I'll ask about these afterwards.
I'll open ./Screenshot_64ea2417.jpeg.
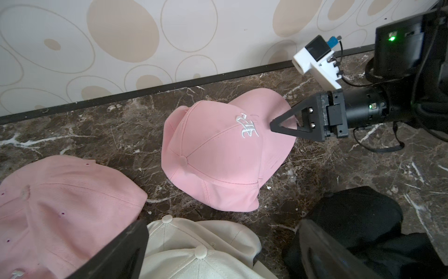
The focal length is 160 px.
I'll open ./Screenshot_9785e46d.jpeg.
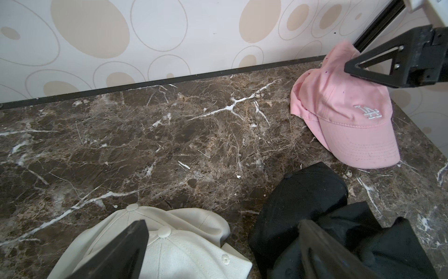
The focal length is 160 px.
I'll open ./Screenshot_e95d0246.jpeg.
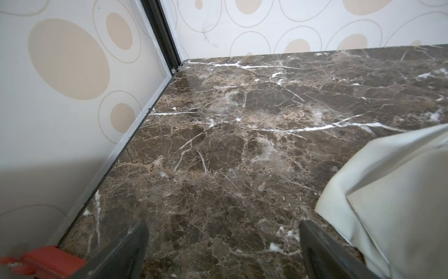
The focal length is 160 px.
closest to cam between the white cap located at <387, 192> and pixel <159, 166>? the white cap located at <387, 192>
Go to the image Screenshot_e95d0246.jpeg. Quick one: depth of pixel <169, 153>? 229 mm
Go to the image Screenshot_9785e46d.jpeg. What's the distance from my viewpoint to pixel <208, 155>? 306 mm
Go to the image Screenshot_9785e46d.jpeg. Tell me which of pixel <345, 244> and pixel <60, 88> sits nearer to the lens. pixel <345, 244>
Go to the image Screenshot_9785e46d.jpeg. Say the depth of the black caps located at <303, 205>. 215 mm
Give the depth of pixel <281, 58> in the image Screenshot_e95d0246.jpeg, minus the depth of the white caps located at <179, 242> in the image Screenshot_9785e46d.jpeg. 170 mm
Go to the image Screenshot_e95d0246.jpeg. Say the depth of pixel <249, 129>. 232 mm
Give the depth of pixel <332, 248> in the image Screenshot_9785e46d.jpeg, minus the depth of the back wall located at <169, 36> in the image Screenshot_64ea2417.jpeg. -225 mm
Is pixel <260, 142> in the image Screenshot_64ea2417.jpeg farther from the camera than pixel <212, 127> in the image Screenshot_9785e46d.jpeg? no
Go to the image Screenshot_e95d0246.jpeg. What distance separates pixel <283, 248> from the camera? 141 mm
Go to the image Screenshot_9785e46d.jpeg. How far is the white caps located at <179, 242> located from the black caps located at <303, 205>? 166 mm
